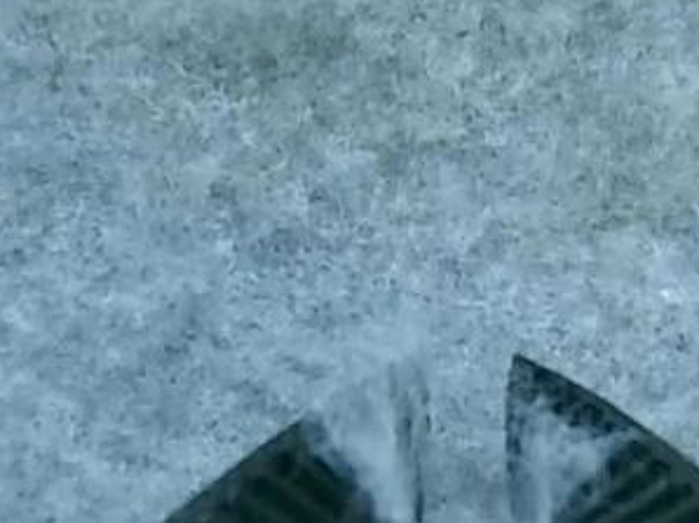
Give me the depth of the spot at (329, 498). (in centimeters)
10.7

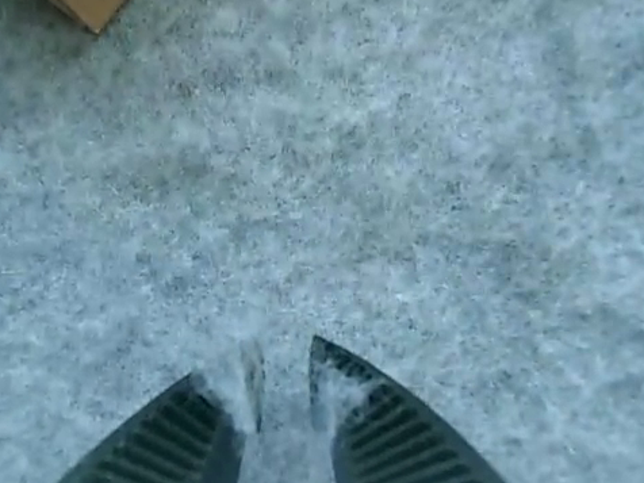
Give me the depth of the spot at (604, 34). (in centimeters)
13.7

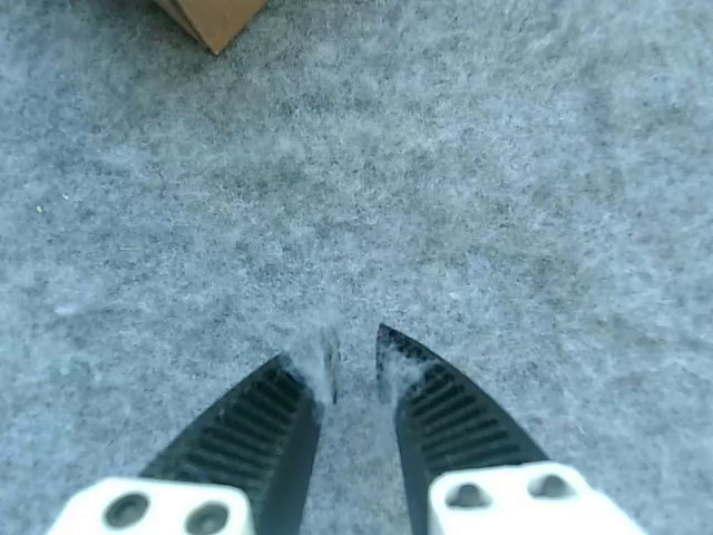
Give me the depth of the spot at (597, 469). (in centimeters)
12.6

